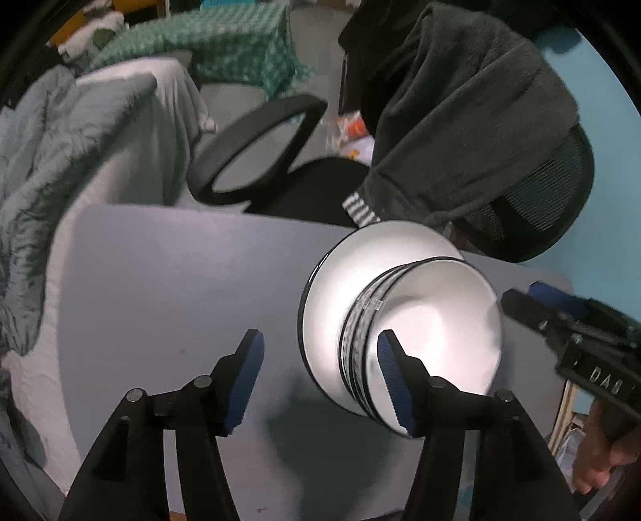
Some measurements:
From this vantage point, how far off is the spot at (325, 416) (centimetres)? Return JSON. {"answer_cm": 21}
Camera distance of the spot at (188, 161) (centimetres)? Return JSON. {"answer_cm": 84}
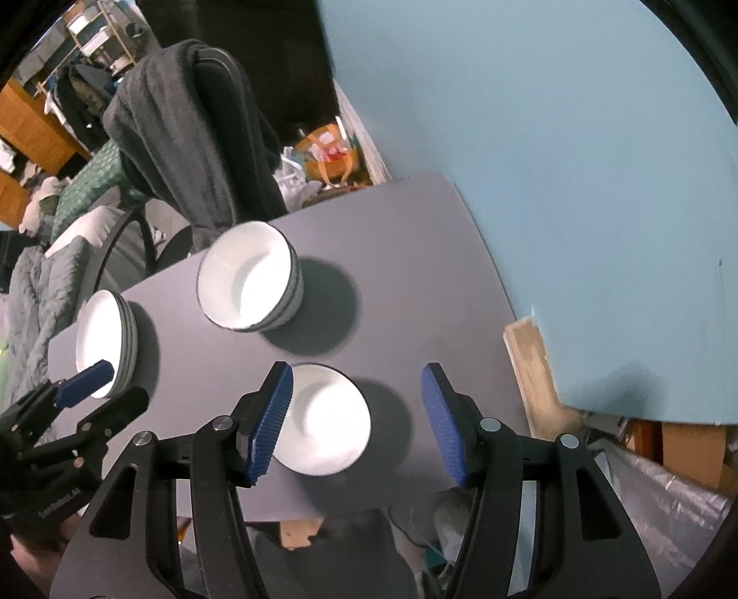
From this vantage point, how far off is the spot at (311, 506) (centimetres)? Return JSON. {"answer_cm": 26}
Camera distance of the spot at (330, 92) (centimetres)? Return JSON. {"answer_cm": 82}
